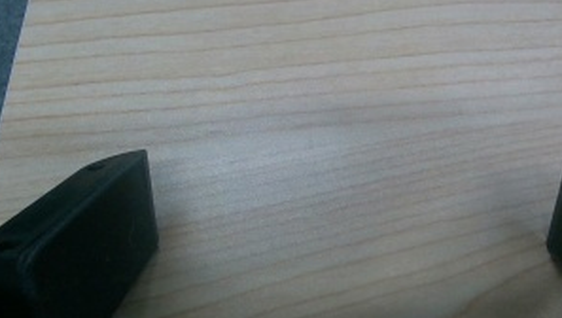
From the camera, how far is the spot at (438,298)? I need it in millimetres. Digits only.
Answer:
93
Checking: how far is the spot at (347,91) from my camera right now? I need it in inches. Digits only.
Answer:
4.6
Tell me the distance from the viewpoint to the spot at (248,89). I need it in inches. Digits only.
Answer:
4.7
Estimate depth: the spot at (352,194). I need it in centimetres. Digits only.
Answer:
10.5
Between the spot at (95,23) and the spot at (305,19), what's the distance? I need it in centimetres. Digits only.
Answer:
6.6
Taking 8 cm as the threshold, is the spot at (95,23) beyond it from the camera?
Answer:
yes
